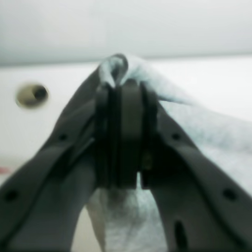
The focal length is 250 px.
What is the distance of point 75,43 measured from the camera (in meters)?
0.530

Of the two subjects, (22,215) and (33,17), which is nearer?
(22,215)

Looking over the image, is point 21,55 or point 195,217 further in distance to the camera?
point 21,55

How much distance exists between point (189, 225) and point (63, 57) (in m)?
0.540

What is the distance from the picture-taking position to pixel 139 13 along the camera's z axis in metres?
0.486

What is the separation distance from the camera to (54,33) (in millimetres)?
507

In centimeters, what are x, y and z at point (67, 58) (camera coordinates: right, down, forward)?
(-13.2, -15.3, 55.7)

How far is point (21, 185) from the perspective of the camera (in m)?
0.066

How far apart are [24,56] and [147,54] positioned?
0.275m

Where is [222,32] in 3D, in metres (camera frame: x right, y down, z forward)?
(0.211, -0.203, 0.540)

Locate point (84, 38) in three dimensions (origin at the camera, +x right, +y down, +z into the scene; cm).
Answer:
(-8.7, -18.5, 52.2)

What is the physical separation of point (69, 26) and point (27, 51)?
4.42 inches

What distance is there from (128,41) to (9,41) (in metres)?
0.251

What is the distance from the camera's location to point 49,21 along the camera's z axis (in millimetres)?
483

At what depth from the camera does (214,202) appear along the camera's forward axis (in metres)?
0.062

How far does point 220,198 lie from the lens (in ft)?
0.210

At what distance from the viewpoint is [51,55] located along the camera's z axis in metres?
0.549

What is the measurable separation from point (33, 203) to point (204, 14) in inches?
21.05

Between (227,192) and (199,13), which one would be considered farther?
(199,13)

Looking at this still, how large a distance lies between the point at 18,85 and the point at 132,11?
287 millimetres

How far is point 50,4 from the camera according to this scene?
1.497 ft
